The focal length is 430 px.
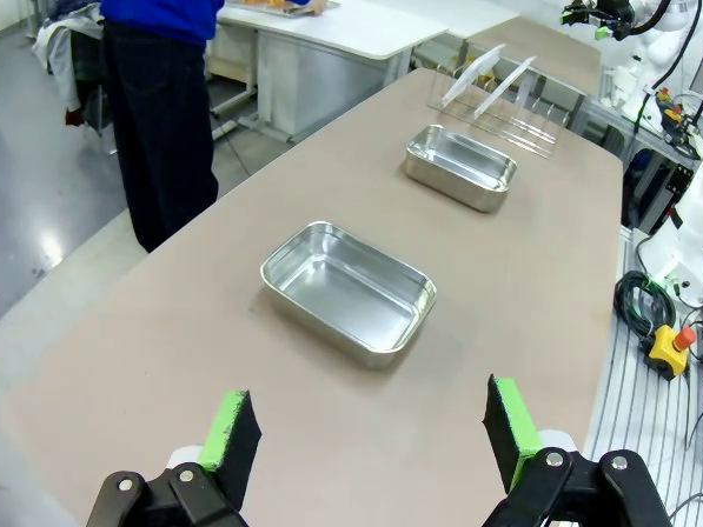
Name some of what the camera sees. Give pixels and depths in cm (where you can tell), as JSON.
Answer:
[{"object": "tin", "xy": [347, 289], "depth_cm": 53.5}, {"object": "lids", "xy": [504, 85]}]

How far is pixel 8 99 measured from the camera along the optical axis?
8.195ft

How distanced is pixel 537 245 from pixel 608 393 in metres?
0.295

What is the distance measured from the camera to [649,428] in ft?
1.906

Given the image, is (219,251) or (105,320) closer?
(105,320)

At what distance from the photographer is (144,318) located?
0.467 metres

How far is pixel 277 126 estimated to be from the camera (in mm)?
2423

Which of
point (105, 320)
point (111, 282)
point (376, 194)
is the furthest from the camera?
point (111, 282)

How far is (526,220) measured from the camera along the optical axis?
686 mm

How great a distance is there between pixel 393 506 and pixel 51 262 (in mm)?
1810

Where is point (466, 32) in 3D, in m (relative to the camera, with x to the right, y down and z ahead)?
(0.526, -1.071, 1.727)

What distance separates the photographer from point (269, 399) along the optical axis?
425 millimetres

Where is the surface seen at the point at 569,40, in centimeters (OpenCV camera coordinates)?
(142.6, -148.1, 229.7)

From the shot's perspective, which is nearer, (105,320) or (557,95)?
(105,320)

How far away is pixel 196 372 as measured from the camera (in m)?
0.433

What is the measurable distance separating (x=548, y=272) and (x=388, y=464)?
15.34 inches

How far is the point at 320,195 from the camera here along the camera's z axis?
655mm

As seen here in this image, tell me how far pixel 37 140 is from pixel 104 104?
72.0 centimetres
